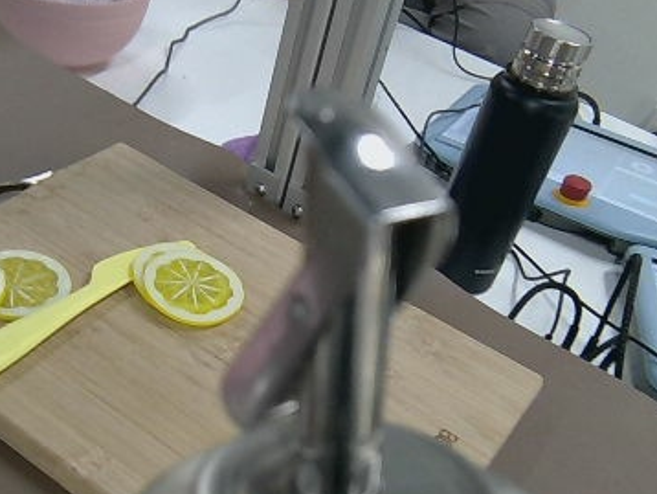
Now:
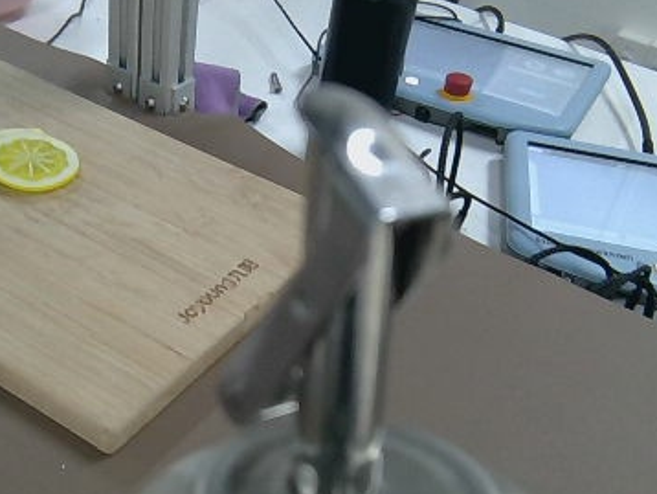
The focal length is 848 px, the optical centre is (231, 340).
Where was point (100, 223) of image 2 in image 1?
hidden
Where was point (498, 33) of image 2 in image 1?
[598, 127]
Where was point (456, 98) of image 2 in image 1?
[572, 202]
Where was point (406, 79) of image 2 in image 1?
hidden
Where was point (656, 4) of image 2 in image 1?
out of view
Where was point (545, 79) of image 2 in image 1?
out of view
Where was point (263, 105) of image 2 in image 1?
hidden
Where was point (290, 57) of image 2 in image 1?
hidden
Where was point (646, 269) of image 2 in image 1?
out of view
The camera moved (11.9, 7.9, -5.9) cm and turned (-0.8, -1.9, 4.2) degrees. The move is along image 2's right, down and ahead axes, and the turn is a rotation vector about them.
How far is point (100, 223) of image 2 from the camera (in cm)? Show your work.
In image 1: hidden, so can't triangulate
Estimated depth ≈ 51.4 cm
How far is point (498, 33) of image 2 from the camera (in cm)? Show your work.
In image 1: (598, 127)
Lens distortion: small
Without the rotation = (598, 127) rotated by (0.8, 1.9, -4.2) degrees = (616, 83)
Disparity in x = 616 - 498 = 118 px
Pixels from centre = 616 - 231 = 385 px
Depth = (focal length × move right - pixels from centre × move ahead) / disparity = (848 × 11.9 - 385 × (-5.9)) / 118 = (10091.2 - (-2271.5)) / 118 = 12362.7 / 118 = 104.8 cm
